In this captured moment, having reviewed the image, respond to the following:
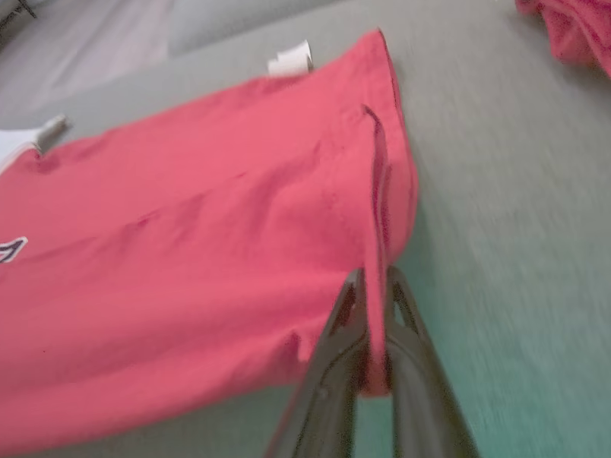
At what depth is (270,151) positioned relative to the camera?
8.47 inches

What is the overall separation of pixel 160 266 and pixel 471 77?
19.4 centimetres

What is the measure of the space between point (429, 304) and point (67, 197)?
239mm

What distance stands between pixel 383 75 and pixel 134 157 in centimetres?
16.7

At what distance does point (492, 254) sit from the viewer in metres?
0.143

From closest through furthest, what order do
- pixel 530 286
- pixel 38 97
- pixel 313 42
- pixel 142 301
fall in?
1. pixel 530 286
2. pixel 142 301
3. pixel 313 42
4. pixel 38 97

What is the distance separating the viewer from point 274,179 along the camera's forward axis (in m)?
0.190

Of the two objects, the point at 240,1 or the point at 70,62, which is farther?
the point at 70,62

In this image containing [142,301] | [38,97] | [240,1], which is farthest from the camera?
[38,97]

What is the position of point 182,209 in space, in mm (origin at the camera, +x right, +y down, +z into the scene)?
(-62, -10, 206)

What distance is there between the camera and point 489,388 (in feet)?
0.394

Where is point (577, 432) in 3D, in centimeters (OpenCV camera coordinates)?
(8.8, 6.6, 10.4)

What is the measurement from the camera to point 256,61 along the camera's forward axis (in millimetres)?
306

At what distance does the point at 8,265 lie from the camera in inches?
9.15

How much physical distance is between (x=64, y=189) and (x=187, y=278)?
145 millimetres

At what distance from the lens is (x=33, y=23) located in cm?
258.2

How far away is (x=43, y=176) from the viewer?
0.956 feet

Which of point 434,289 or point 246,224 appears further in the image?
point 246,224

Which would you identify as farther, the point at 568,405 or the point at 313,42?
the point at 313,42

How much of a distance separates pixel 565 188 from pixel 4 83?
2.466 metres

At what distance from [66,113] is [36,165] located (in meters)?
0.099

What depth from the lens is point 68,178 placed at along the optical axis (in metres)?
0.278

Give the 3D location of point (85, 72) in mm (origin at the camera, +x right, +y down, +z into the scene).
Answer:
(-867, -622, 1661)
